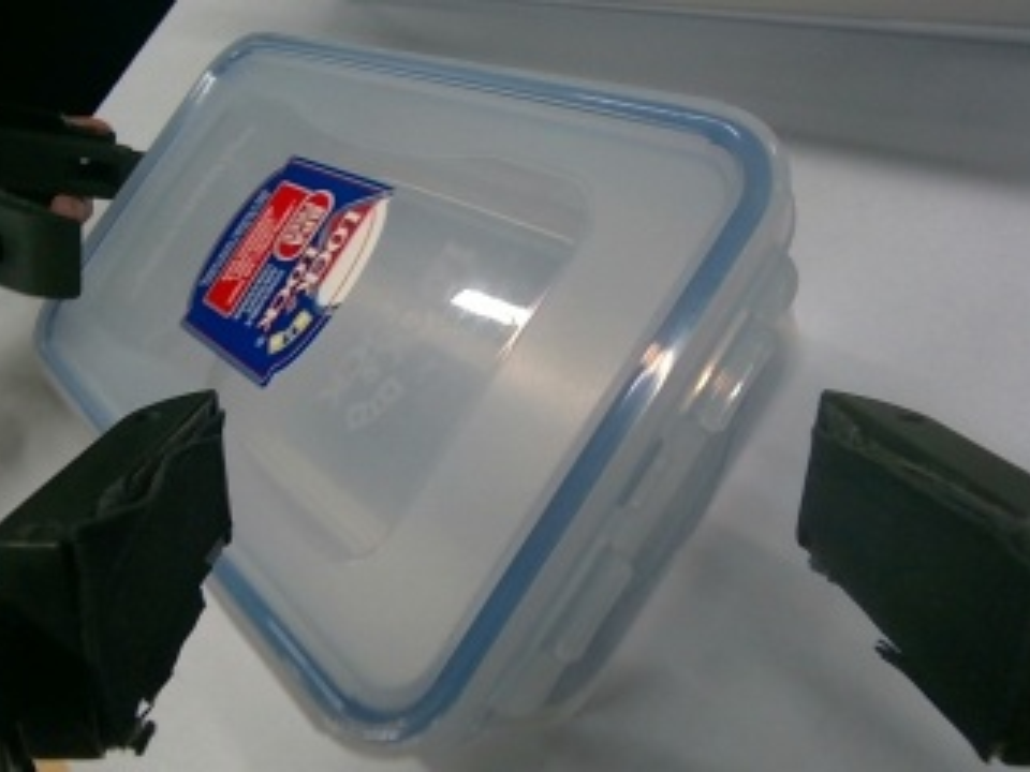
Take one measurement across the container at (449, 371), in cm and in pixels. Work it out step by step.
Physical size ≈ 12.1 cm
Edges: (235, 621), (592, 86)
Size in the image = sqrt((592 - 235)^2 + (621 - 86)^2) = 643 px
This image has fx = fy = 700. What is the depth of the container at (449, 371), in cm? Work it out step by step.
Depth = focal length * physical size / size in the image = 700 * 12.1 / 643 = 13.2 cm
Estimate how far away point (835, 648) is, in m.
0.138
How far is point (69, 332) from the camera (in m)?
0.202
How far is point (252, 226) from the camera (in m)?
0.171
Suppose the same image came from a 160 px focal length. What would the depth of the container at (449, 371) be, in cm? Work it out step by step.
Depth = focal length * physical size / size in the image = 160 * 12.1 / 643 = 3.0 cm
